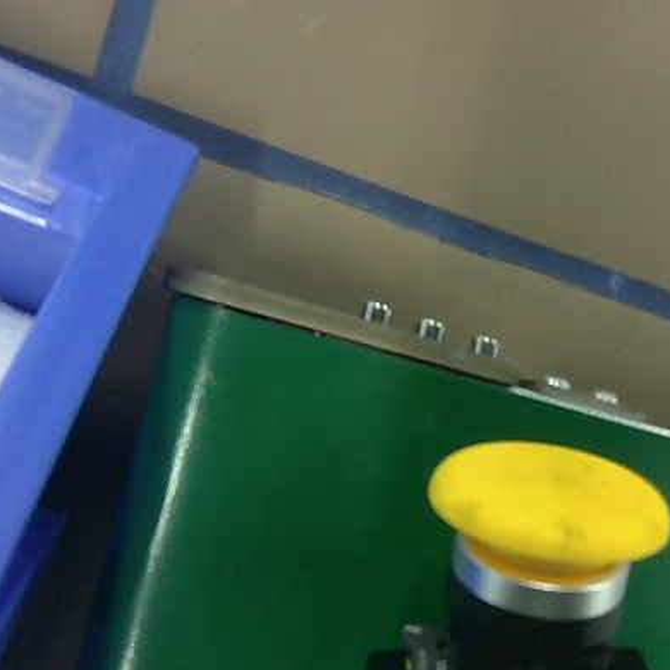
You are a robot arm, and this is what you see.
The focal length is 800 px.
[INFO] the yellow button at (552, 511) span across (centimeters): 4
